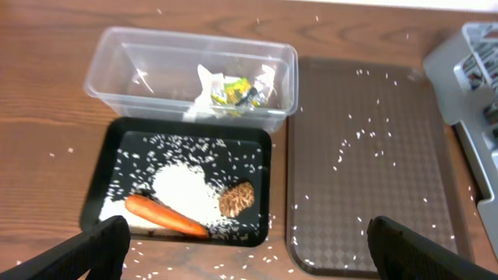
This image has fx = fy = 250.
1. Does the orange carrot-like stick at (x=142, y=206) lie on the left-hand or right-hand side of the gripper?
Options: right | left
left
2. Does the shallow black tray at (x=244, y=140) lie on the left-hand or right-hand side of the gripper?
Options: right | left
left
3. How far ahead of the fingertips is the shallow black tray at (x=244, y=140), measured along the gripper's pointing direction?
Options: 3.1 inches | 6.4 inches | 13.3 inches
13.3 inches
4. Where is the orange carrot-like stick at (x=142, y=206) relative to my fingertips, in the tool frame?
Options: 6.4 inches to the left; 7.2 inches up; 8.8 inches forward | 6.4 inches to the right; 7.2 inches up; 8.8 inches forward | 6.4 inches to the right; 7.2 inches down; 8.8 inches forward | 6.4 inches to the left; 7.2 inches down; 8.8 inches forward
6.4 inches to the left; 7.2 inches down; 8.8 inches forward
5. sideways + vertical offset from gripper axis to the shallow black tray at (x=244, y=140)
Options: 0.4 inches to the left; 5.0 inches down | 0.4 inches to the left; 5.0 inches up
0.4 inches to the left; 5.0 inches down
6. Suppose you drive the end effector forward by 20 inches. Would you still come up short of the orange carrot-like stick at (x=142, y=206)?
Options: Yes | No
No
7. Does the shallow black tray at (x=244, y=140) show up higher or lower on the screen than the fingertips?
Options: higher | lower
higher
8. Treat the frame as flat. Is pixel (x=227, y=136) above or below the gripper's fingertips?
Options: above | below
above
